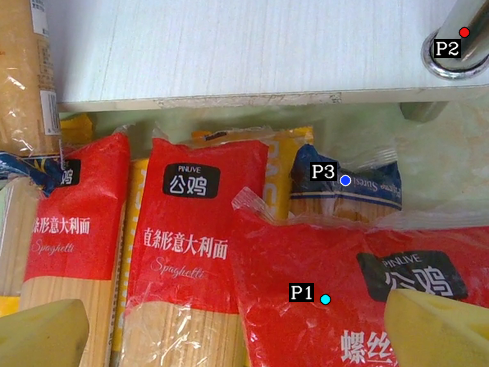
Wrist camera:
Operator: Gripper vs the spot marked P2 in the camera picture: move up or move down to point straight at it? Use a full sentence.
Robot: The gripper, to aim squarely at the spot marked P2, must move in the image up.
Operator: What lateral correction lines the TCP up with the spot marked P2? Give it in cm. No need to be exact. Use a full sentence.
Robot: Compared with the fingertips, the spot marked P2 sits off to the side by 10 cm to the right.
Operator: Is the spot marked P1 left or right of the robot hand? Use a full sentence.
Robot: The spot marked P1 lies to the gripper's right.
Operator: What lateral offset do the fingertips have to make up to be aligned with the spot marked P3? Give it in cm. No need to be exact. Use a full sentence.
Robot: With respect to the gripper tips, the lateral displacement of the spot marked P3 is 7 cm to the right.
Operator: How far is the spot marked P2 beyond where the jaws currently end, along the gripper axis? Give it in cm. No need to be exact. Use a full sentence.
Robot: Counting only the direction the gripper points, the spot marked P2 is ahead of the jaw tips by 9 cm.
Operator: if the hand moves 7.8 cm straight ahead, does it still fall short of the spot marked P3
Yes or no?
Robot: yes
